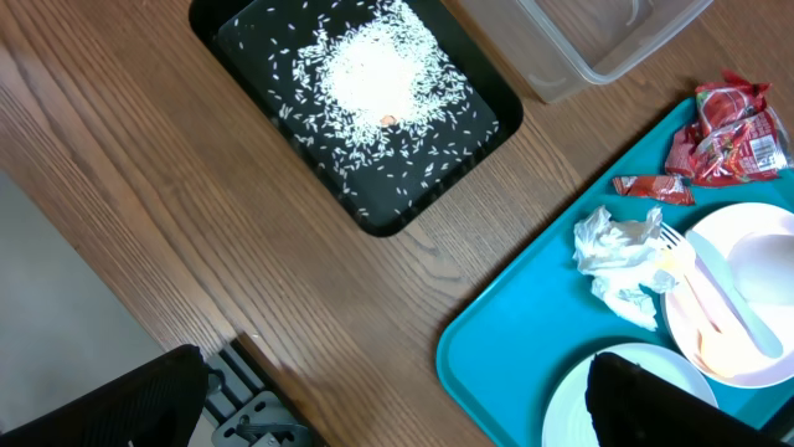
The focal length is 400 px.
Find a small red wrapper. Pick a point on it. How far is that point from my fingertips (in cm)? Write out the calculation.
Where the fingertips would meet: at (394, 367), depth ≈ 9.5 cm
Small red wrapper: at (663, 188), depth ≈ 39.2 cm
Forward = object depth - fingertip depth = 39.2 - 9.5 = 29.7 cm
Right of the fingertips ≈ 26.0 cm
Down from the fingertips ≈ -7.0 cm
Straight-line distance = √(forward² + right² + down²) = √(29.7² + 26.0² + (-7.0)²) = 40.1 cm
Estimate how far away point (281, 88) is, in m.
0.39
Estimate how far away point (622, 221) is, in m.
0.41
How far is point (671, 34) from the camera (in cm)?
31.4
